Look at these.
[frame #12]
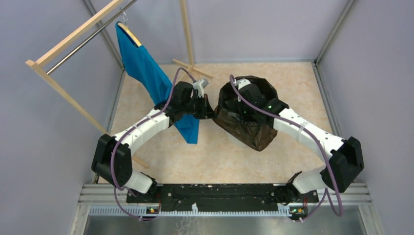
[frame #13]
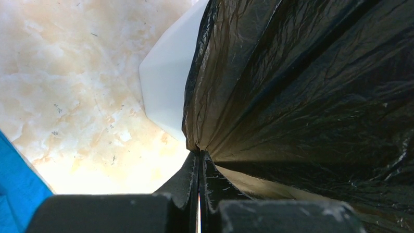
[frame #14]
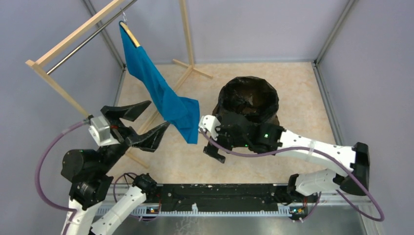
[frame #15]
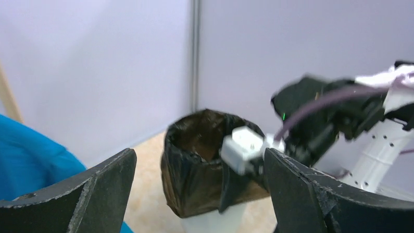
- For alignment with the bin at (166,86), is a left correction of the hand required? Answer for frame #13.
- yes
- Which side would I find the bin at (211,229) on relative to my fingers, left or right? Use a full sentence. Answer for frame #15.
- For alignment with the bin at (211,229), the direction of travel is right.
